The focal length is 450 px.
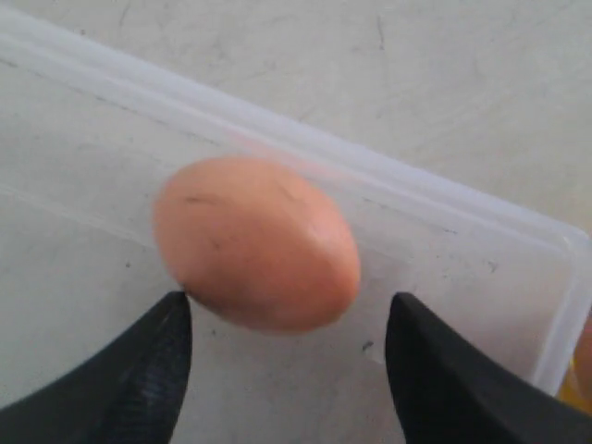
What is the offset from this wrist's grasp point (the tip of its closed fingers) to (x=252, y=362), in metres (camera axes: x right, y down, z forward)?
(-0.014, 0.021, 0.034)

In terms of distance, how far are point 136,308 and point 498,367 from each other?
0.114 m

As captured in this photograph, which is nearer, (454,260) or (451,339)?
(451,339)

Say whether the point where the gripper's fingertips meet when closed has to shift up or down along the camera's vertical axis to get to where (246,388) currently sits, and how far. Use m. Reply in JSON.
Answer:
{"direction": "down", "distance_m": 0.030}

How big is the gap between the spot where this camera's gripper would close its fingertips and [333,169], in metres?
0.057

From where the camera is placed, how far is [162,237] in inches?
4.59

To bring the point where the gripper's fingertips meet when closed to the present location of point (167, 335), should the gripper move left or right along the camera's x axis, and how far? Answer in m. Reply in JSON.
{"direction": "left", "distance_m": 0.026}

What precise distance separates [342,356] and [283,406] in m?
0.026

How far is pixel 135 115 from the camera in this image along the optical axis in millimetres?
154

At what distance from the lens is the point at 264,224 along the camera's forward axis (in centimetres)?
10.6

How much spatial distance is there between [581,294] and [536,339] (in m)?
0.021

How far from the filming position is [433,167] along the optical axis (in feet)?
0.508

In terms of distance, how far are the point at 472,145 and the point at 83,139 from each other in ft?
0.429

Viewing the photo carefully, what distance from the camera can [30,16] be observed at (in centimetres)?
15.4

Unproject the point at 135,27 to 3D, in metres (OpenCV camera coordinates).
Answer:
(-0.053, -0.059, 0.154)

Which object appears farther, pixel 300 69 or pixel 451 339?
pixel 300 69

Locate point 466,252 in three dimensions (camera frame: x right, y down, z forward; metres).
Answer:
(0.058, 0.016, 0.155)

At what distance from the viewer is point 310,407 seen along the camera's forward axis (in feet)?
0.505

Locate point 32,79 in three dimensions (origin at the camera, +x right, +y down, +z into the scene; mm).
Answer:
(-87, -42, 154)

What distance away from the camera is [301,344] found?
154 mm

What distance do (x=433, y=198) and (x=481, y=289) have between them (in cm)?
3.5

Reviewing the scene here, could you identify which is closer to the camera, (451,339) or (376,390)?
(451,339)

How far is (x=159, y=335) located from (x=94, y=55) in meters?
0.105

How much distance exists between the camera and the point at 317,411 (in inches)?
6.05

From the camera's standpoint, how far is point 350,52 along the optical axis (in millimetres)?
154
